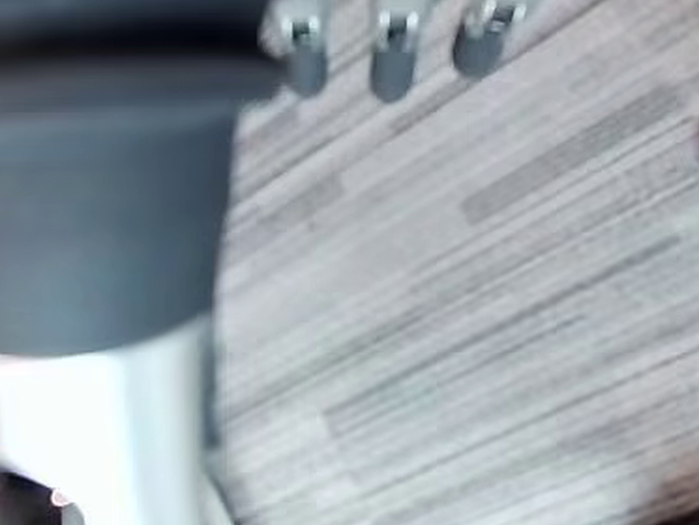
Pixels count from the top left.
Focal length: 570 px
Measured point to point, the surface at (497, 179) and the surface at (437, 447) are 11 inches apart.
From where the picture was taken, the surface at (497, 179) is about 23 inches away.
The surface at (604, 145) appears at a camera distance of 21 inches.
